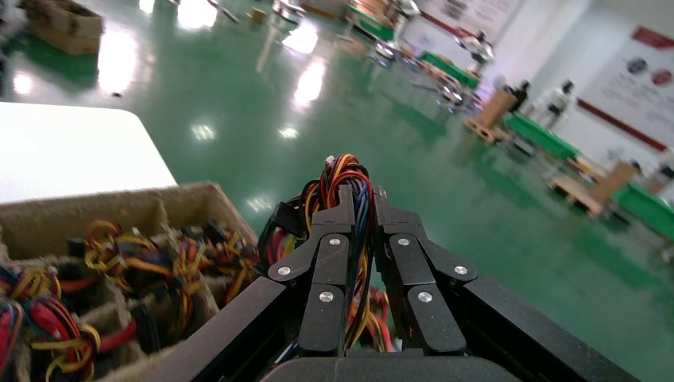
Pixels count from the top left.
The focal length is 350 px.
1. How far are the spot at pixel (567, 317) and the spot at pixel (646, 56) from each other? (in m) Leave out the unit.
6.82
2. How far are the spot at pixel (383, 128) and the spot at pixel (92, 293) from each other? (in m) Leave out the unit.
4.26
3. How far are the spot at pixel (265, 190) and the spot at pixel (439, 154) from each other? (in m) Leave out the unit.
2.99
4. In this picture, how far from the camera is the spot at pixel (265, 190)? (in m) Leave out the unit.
2.37
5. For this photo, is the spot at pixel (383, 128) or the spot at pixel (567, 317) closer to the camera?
spot at pixel (567, 317)
